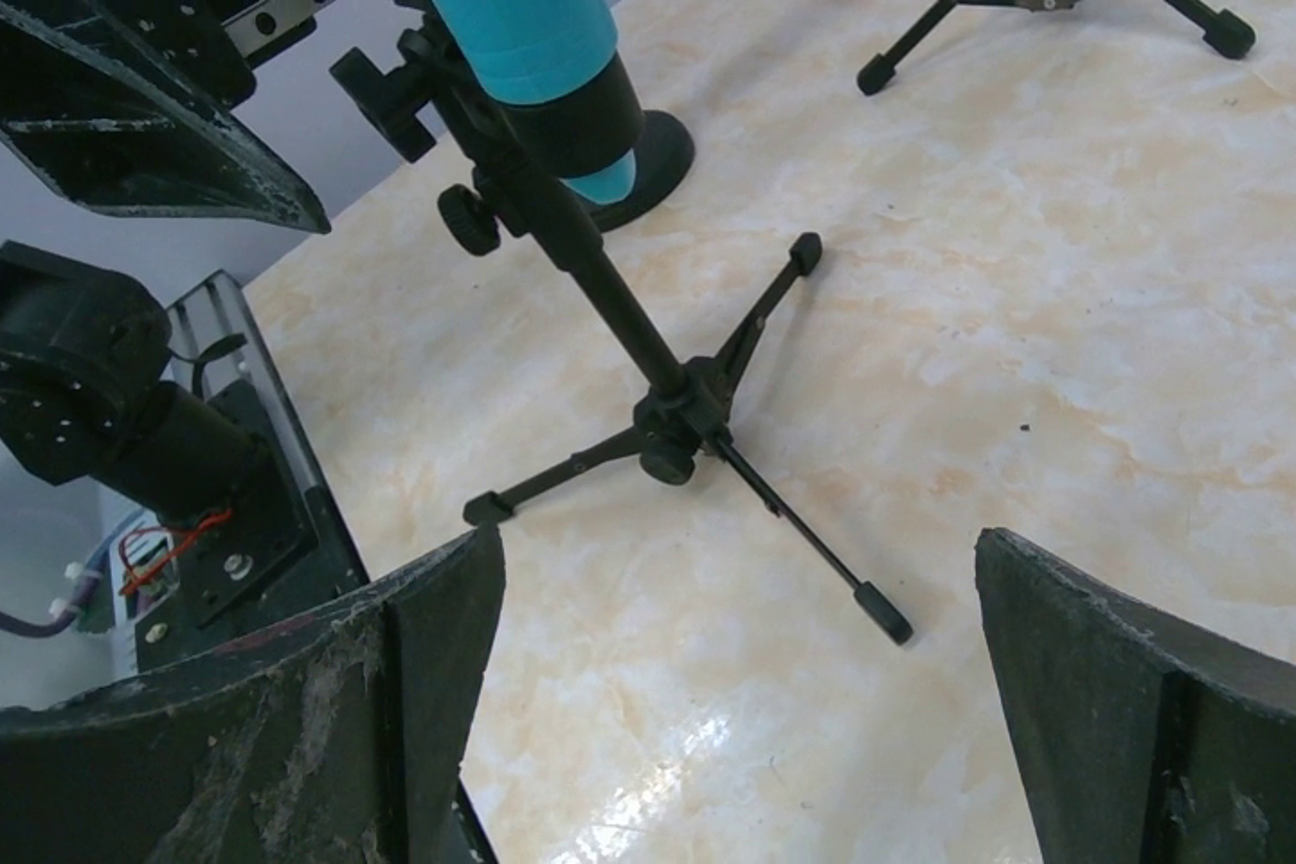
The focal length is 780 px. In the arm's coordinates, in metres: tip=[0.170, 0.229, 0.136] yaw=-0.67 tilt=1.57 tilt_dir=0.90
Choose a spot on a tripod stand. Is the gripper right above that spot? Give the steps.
Tripod stand: at (1239, 40)
Where the gripper would land: (890, 755)
Error right in the picture ~ 0.207 m
Error up in the picture ~ 0.296 m
Picture right, in the arm's axes = (cos(yaw), sin(yaw)) = (cos(-0.67), sin(-0.67)) = (0.784, -0.621)
Picture up, in the arm's axes = (-sin(yaw), cos(yaw)) = (0.621, 0.784)
Move = error right * picture right + error up * picture up = 0.207 * (0.784, -0.621) + 0.296 * (0.621, 0.784) = (0.346, 0.104) m
Target = tip + move = (0.170, 0.229) + (0.346, 0.104) = (0.516, 0.333) m
Length of the move = sqrt(0.346**2 + 0.104**2) = 0.361 m
Lined up (within 0.02 m)? 0.361 >= 0.02, so no
